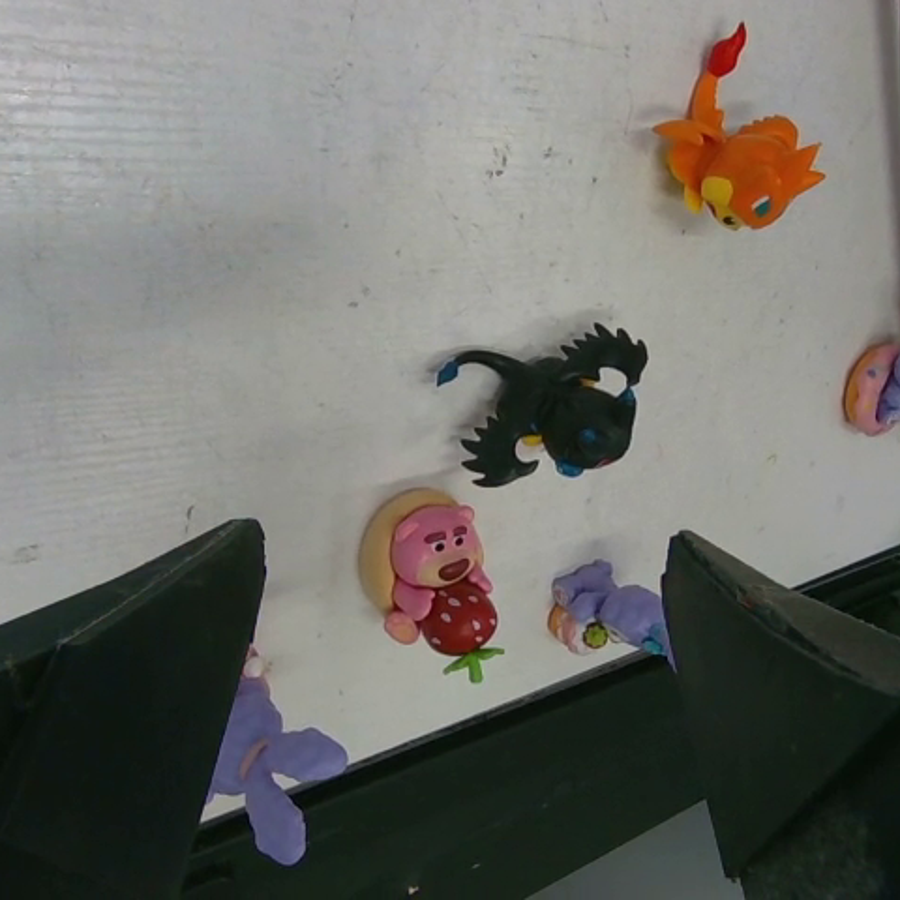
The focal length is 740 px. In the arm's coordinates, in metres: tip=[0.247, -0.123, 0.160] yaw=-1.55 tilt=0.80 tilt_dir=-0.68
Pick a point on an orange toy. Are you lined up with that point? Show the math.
Orange toy: pixel (749, 173)
Going straight down, the gripper lands at: (249, 400)
Gap right in the picture ≈ 0.197 m
Gap up in the picture ≈ 0.083 m
Picture right, in the arm's axes = (cos(yaw), sin(yaw)) = (cos(-1.55), sin(-1.55)) = (0.021, -1.000)
Picture up, in the arm's axes = (-sin(yaw), cos(yaw)) = (1.000, 0.021)
Move = gap right × picture right + gap up × picture up = 0.197 × (0.021, -1.000) + 0.083 × (1.000, 0.021) = (0.087, -0.195) m
Goal = tip + move = (0.247, -0.123) + (0.087, -0.195) = (0.334, -0.318) m
Distance to move = √(0.087² + (-0.195)²) = 0.214 m
Lined up (within 0.02 m)? 0.214 ≥ 0.02, so no
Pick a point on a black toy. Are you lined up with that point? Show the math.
Black toy: pixel (554, 407)
Going straight down, the gripper lands at: (249, 400)
Gap right in the picture ≈ 0.113 m
Gap up in the picture ≈ -0.010 m
Picture right, in the arm's axes = (cos(yaw), sin(yaw)) = (cos(-1.55), sin(-1.55)) = (0.021, -1.000)
Picture up, in the arm's axes = (-sin(yaw), cos(yaw)) = (1.000, 0.021)
Move = gap right × picture right + gap up × picture up = 0.113 × (0.021, -1.000) + (-0.010) × (1.000, 0.021) = (-0.008, -0.113) m
Goal = tip + move = (0.247, -0.123) + (-0.008, -0.113) = (0.239, -0.236) m
Distance to move = √((-0.008)² + (-0.113)²) = 0.113 m
Lined up (within 0.02 m)? 0.113 ≥ 0.02, so no
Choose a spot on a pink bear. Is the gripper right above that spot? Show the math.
Pink bear: pixel (437, 552)
Going straight down, the gripper lands at: (249, 400)
Gap right in the picture ≈ 0.060 m
Gap up in the picture ≈ -0.062 m
Picture right, in the arm's axes = (cos(yaw), sin(yaw)) = (cos(-1.55), sin(-1.55)) = (0.021, -1.000)
Picture up, in the arm's axes = (-sin(yaw), cos(yaw)) = (1.000, 0.021)
Move = gap right × picture right + gap up × picture up = 0.060 × (0.021, -1.000) + (-0.062) × (1.000, 0.021) = (-0.061, -0.061) m
Goal = tip + move = (0.247, -0.123) + (-0.061, -0.061) = (0.186, -0.184) m
Distance to move = √((-0.061)² + (-0.061)²) = 0.086 m
Lined up (within 0.02 m)? 0.086 ≥ 0.02, so no
